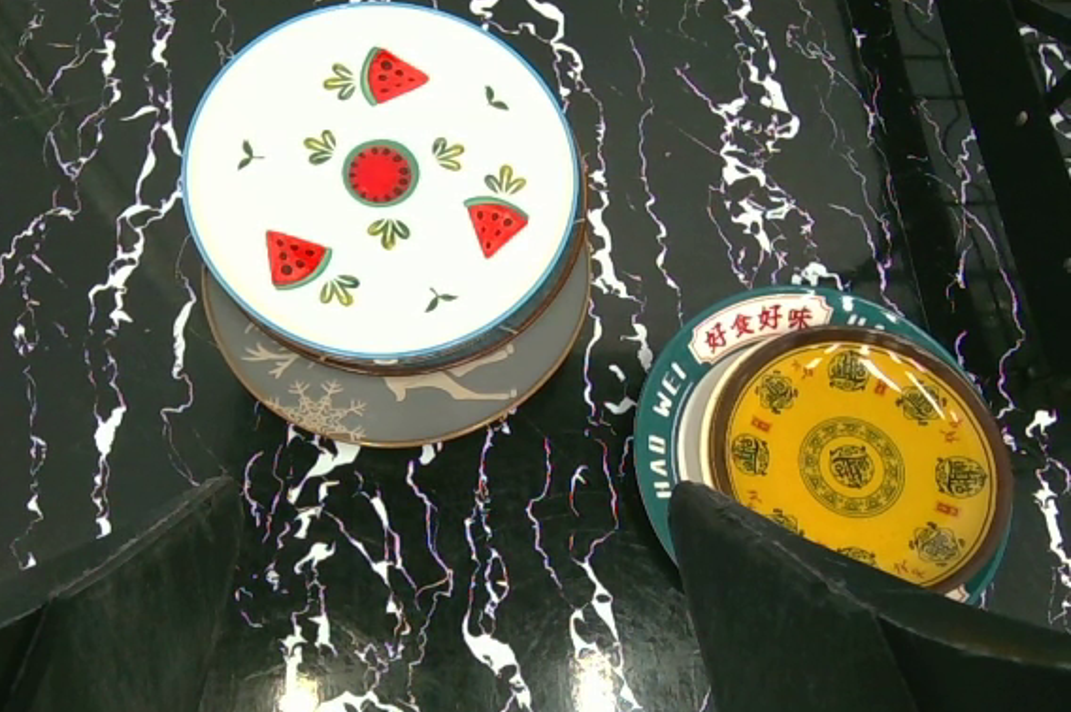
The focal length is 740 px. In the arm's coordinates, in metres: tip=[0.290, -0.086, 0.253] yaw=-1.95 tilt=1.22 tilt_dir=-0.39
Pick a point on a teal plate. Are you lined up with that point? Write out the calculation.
Teal plate: at (758, 315)
Where the gripper would land if it went straight down: (449, 608)
Offset right in the picture ≈ 0.171 m
Offset up in the picture ≈ 0.162 m
Picture right, in the arm's axes = (cos(yaw), sin(yaw)) = (cos(-1.95), sin(-1.95)) = (-0.370, -0.929)
Picture up, in the arm's axes = (-sin(yaw), cos(yaw)) = (0.929, -0.370)
Move = offset right × picture right + offset up × picture up = 0.171 × (-0.370, -0.929) + 0.162 × (0.929, -0.370) = (0.087, -0.219) m
New position = tip + move = (0.290, -0.086) + (0.087, -0.219) = (0.377, -0.305) m
Length of the move = √(0.087² + (-0.219)²) = 0.236 m
Lined up (within 0.02 m)? 0.236 ≥ 0.02, so no
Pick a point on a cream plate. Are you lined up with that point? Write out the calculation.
Cream plate: at (381, 176)
Where the gripper would land if it went straight down: (449, 608)
Offset right in the picture ≈ -0.042 m
Offset up in the picture ≈ 0.220 m
Picture right, in the arm's axes = (cos(yaw), sin(yaw)) = (cos(-1.95), sin(-1.95)) = (-0.370, -0.929)
Picture up, in the arm's axes = (-sin(yaw), cos(yaw)) = (0.929, -0.370)
Move = offset right × picture right + offset up × picture up = -0.042 × (-0.370, -0.929) + 0.220 × (0.929, -0.370) = (0.220, -0.042) m
New position = tip + move = (0.290, -0.086) + (0.220, -0.042) = (0.510, -0.128) m
Length of the move = √(0.220² + (-0.042)²) = 0.224 m
Lined up (within 0.02 m)? 0.224 ≥ 0.02, so no
